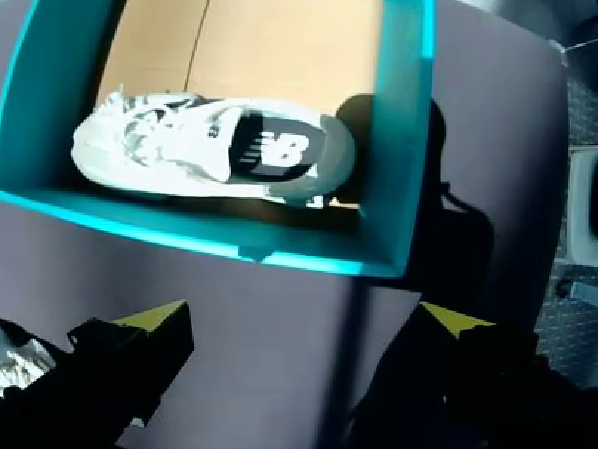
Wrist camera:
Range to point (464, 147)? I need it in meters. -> Estimated at 0.323 metres.
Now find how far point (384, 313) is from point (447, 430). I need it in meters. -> Looks like 0.267 metres.
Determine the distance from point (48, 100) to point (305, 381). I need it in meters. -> approx 0.446 metres
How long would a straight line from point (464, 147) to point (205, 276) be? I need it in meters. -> Best guess: 0.334 metres.
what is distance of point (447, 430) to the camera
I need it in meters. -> Roughly 0.376 metres from the viewpoint.
